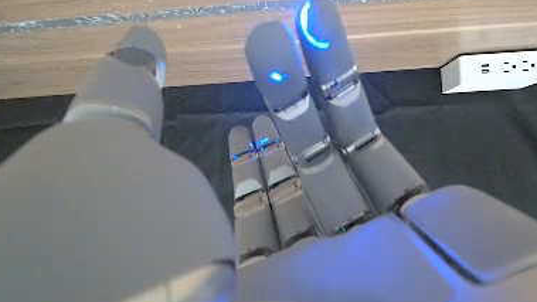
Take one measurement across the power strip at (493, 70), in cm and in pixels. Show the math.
True span ≈ 5.5 cm
Endpoints: (493, 54), (495, 89)
Span in the image = √((495 − 493)² + (89 − 54)²) = 35 px
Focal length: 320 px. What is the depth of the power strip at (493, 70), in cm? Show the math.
Depth = focal length × true span ÷ span in the image = 320 × 5.5 ÷ 35 = 50.3 cm
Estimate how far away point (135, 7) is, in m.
0.30
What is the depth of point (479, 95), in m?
0.57
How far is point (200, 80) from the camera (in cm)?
54.2
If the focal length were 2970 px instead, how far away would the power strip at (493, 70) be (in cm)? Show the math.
Depth = focal length × true span ÷ span in the image = 2970 × 5.5 ÷ 35 = 466.7 cm
